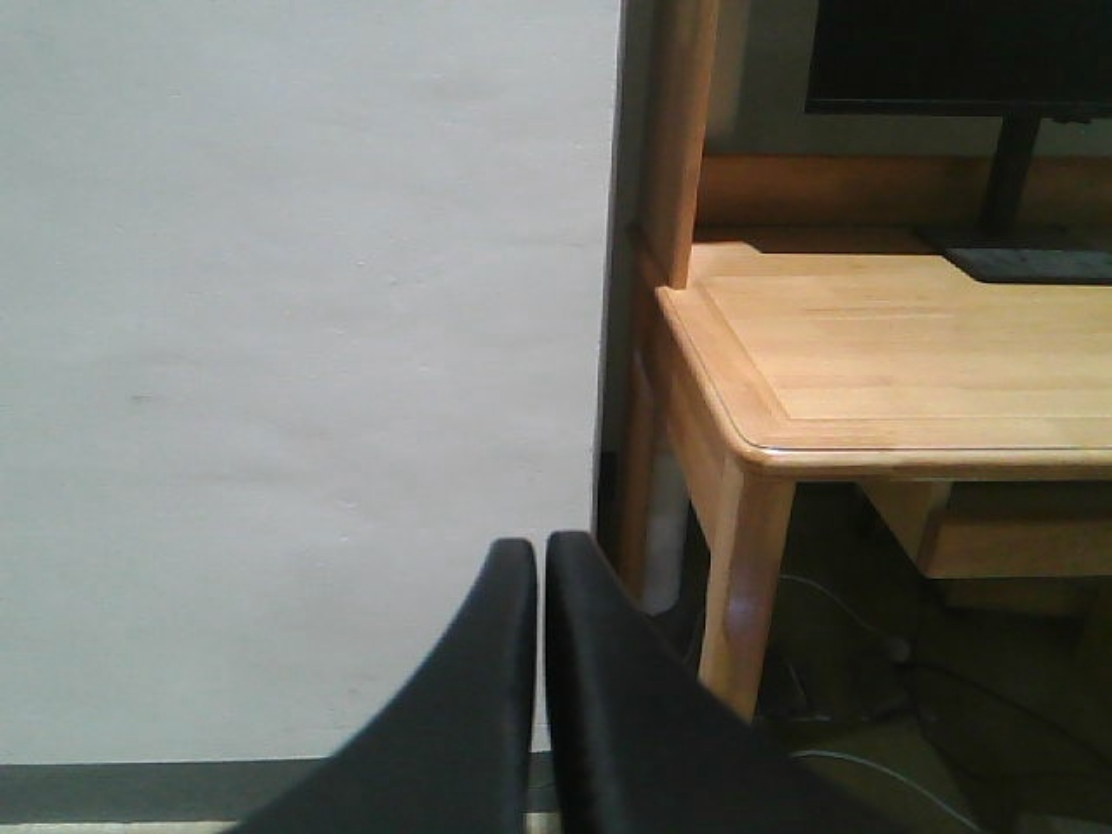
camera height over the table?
It's 29.9 centimetres up.

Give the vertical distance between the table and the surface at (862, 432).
It's 0.0 centimetres up.

